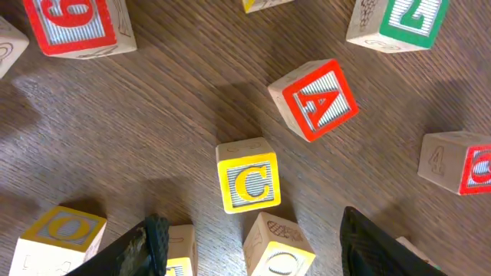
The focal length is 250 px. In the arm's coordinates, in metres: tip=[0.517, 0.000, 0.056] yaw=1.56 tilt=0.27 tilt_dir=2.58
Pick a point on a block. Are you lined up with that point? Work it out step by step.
Block: pixel (246, 156)
Going straight down, the gripper lands at: (235, 191)
Offset right in the image ≈ 0.006 m
Offset up in the image ≈ 0.018 m
Image right, in the arm's axes = (cos(yaw), sin(yaw)) = (cos(1.56), sin(1.56)) = (0.011, 1.000)
Image up, in the arm's axes = (-sin(yaw), cos(yaw)) = (-1.000, 0.011)
Move = offset right · image right + offset up · image up = 0.006 · (0.011, 1.000) + 0.018 · (-1.000, 0.011) = (-0.018, 0.006) m
Target = tip + move = (0.517, 0.000) + (-0.018, 0.006) = (0.499, 0.006) m
Length of the move = √((-0.018)² + 0.006²) = 0.019 m
Lined up (within 0.02 m)? 0.019 < 0.02, so yes
